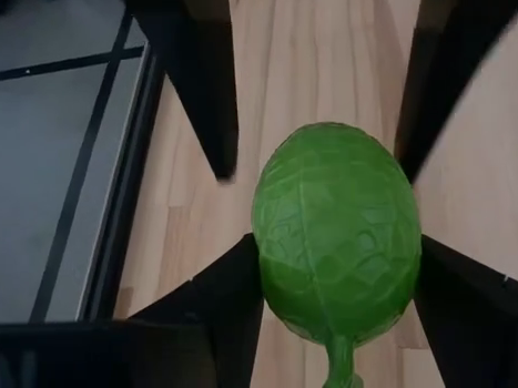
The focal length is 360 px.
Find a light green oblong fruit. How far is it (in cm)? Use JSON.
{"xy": [334, 208], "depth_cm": 8.1}
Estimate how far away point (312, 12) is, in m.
0.40
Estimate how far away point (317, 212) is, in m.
0.08
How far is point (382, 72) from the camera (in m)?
0.35
